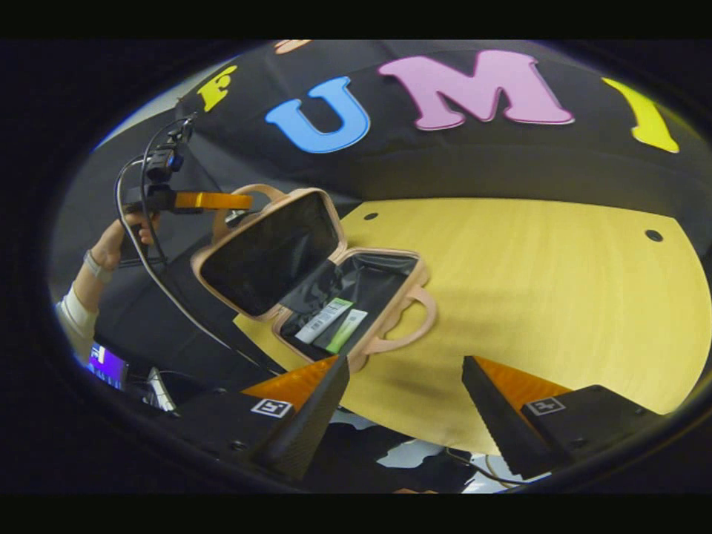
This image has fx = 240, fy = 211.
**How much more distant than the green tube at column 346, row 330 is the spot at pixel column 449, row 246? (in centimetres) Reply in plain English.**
Estimated 8 cm.

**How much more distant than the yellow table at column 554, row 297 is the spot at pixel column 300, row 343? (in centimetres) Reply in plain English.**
Estimated 16 cm.

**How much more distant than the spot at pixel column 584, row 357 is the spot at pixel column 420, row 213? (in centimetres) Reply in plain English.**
Estimated 52 cm.

